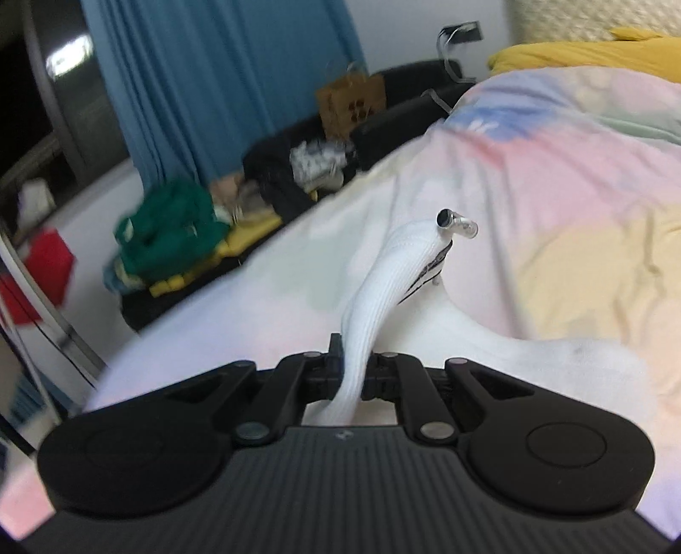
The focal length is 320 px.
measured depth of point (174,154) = 125.1 centimetres
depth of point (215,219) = 105.4 centimetres
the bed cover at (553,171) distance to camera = 33.0 centimetres
